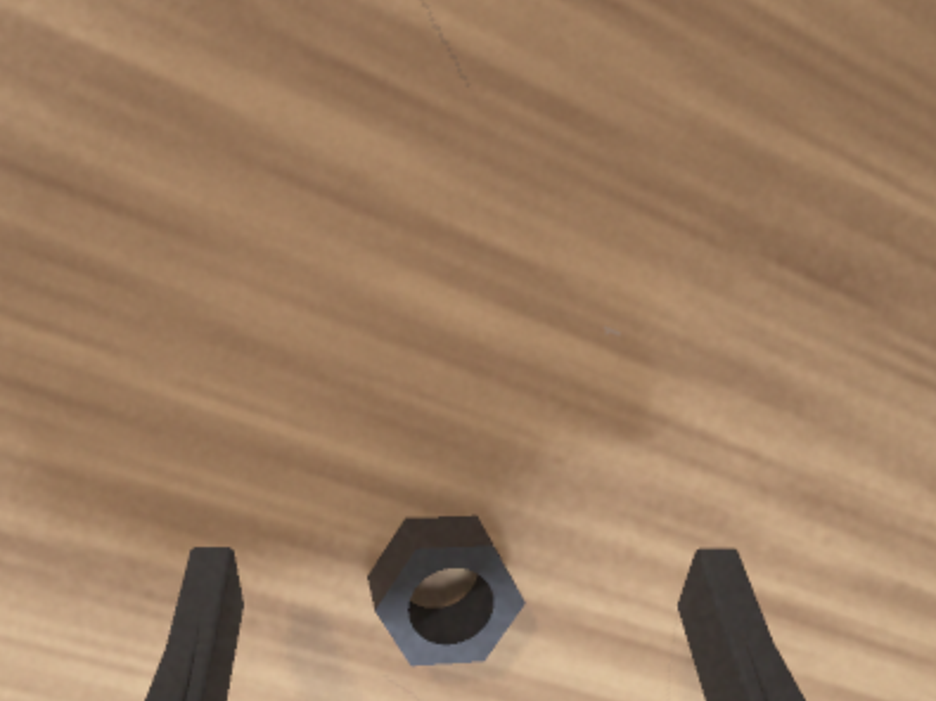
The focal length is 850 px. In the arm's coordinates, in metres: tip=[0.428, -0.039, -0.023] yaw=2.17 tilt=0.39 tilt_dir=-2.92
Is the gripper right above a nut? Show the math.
Nut: pixel (453, 621)
Going straight down, the gripper lands at: (428, 496)
Offset right in the image ≈ 0.004 m
Offset up in the image ≈ -0.026 m
Image right, in the arm's axes = (cos(yaw), sin(yaw)) = (cos(2.17), sin(2.17)) = (-0.564, 0.826)
Image up, in the arm's axes = (-sin(yaw), cos(yaw)) = (-0.826, -0.564)
Move = offset right × image right + offset up × image up = 0.004 × (-0.564, 0.826) + (-0.026) × (-0.826, -0.564) = (0.019, 0.018) m
Goal = tip + move = (0.428, -0.039) + (0.019, 0.018) = (0.447, -0.021) m
Length of the move = √(0.019² + 0.018²) = 0.026 m
Lined up (within 0.02 m)? 0.026 ≥ 0.02, so no
